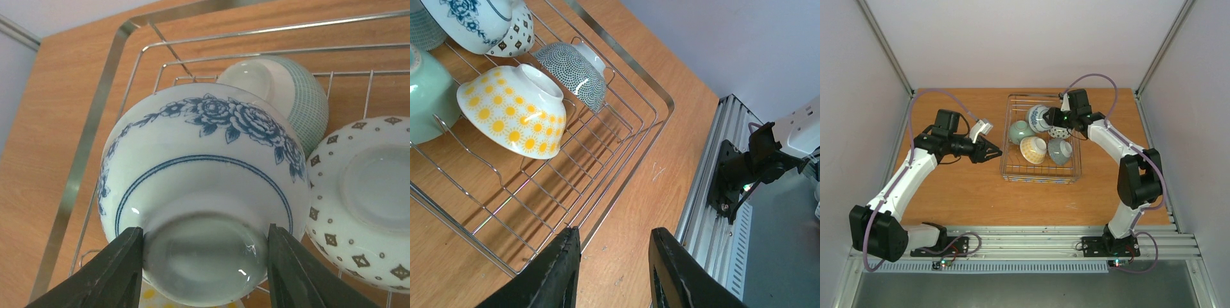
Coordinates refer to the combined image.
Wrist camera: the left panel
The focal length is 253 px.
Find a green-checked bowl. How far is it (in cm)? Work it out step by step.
Location: (301, 96)
Edges: (244, 60), (325, 129)
Size in the image = sqrt((325 - 244)^2 + (129 - 60)^2) = 106 px
True size ≈ 8.5 cm
Distance from the camera = focal length * true size / size in the image = 253 * 8.5 / 106 = 20.3 cm
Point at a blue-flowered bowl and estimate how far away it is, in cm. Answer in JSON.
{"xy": [205, 167], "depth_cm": 8.7}
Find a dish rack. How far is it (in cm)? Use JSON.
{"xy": [88, 133], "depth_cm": 23.7}
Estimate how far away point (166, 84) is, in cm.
35.7
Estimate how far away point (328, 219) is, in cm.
15.1
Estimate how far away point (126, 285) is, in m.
0.07
